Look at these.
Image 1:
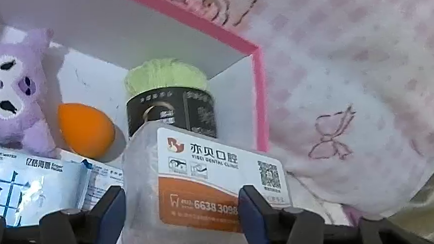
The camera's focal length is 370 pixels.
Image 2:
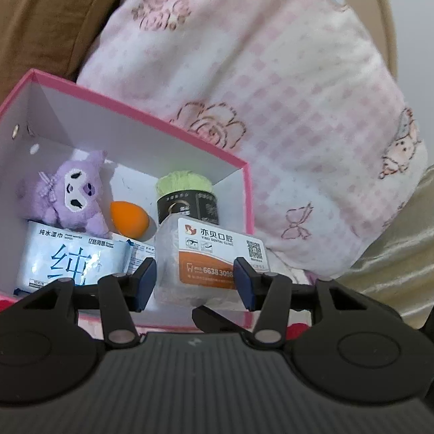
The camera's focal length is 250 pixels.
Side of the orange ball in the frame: left.
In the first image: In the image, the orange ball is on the left.
